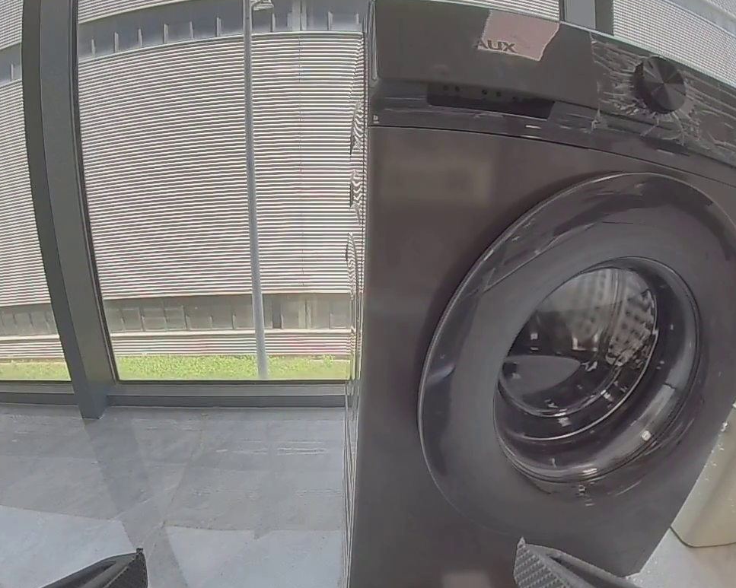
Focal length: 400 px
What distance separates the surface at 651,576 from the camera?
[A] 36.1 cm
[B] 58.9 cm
B
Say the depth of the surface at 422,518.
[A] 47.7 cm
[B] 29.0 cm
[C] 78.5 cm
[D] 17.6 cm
A
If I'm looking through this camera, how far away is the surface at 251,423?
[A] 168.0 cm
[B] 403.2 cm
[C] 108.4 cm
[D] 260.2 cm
C
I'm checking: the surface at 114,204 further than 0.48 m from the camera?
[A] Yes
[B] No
A
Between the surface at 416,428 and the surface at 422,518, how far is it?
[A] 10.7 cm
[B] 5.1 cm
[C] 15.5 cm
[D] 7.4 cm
C
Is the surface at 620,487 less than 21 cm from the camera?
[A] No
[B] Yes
A
